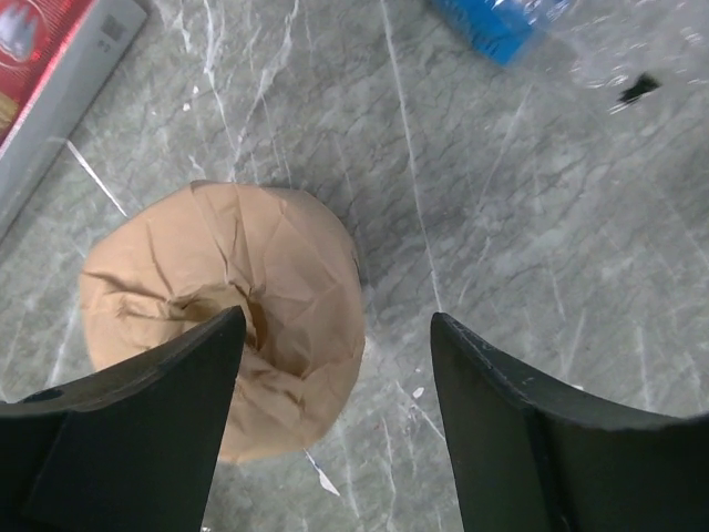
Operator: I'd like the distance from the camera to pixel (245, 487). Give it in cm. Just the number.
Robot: 28.9
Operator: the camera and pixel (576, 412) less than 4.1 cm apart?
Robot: no
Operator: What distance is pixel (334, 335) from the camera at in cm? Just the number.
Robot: 15.3
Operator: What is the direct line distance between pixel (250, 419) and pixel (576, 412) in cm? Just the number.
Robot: 12.0
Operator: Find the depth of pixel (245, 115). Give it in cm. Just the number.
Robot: 25.5
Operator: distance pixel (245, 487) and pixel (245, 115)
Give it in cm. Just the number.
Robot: 23.9
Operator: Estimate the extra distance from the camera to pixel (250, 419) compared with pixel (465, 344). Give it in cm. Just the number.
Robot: 4.6
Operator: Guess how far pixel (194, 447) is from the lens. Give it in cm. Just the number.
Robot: 10.5
